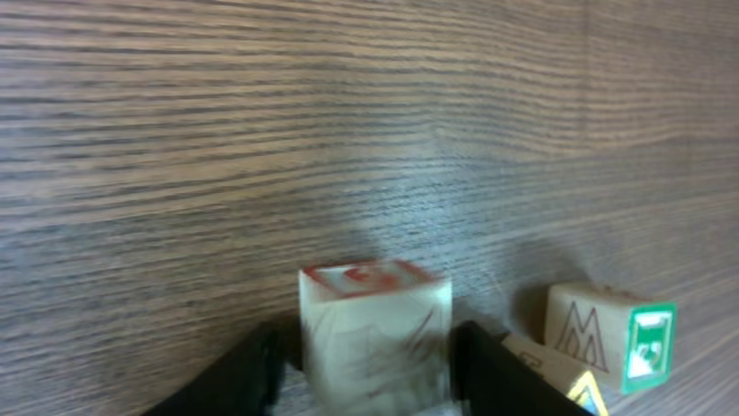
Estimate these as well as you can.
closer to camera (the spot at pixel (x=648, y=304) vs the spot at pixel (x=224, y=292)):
The spot at pixel (x=224, y=292)
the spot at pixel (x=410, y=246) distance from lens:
12 centimeters
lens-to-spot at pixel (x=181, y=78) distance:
9 centimeters
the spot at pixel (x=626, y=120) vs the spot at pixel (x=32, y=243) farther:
The spot at pixel (x=626, y=120)
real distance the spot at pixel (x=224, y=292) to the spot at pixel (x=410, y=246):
6 centimeters
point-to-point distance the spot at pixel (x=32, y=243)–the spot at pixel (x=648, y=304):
17 centimeters
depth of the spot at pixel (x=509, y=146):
13 centimeters
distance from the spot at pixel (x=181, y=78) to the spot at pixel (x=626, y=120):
17 centimeters
